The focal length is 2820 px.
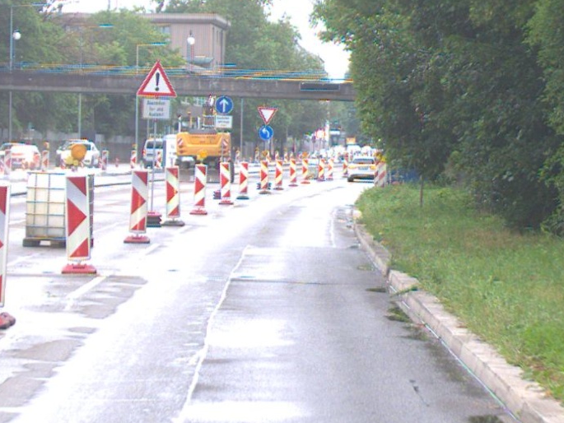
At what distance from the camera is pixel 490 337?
73.5 ft

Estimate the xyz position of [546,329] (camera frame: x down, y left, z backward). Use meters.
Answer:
(0.89, -2.00, -21.34)

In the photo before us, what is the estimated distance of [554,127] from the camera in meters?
43.7

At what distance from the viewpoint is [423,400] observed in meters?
18.2

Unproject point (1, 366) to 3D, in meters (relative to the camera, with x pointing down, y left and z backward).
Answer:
(1.08, 1.98, -19.89)

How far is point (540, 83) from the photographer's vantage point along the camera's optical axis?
146 ft

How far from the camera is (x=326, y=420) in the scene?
16.3m

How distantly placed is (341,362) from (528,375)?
9.02ft

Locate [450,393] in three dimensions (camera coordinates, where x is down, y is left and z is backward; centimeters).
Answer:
(119, -110, -1847)

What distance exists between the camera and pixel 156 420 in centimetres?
1622

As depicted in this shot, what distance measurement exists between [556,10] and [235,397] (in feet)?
76.5

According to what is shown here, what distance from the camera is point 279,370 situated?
20302 millimetres

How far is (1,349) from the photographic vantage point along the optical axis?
21618 millimetres

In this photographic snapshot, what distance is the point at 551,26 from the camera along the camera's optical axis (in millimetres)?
36836
